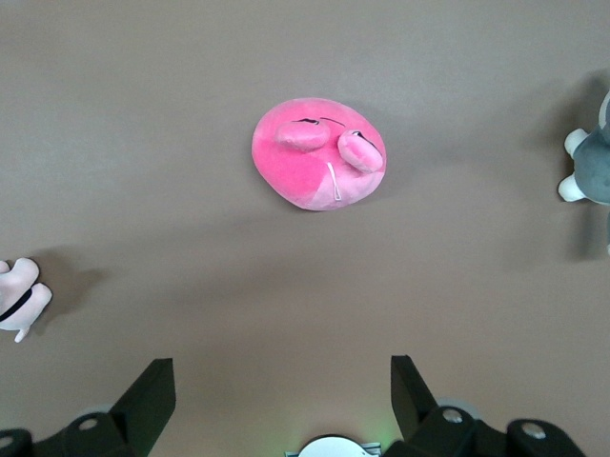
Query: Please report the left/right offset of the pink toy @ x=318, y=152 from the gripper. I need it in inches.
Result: 1.1 in right
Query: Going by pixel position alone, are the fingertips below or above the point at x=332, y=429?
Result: above
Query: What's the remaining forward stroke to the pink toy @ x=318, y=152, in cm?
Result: 29.4 cm
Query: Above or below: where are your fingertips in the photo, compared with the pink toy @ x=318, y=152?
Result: below
